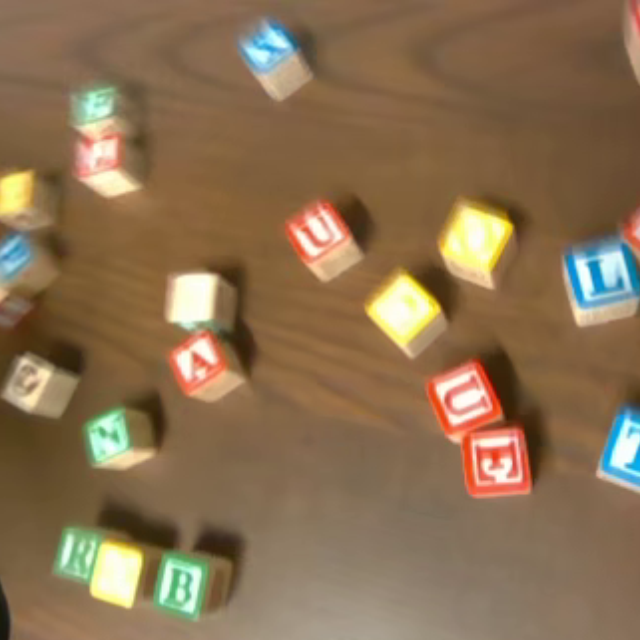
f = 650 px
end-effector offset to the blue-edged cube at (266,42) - left: 3.2 cm, up: 8.2 cm, forward: 39.9 cm
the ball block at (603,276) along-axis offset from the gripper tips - 23.6 cm
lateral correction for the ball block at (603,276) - right
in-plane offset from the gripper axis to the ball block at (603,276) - right: 14.3 cm, down: 2.6 cm
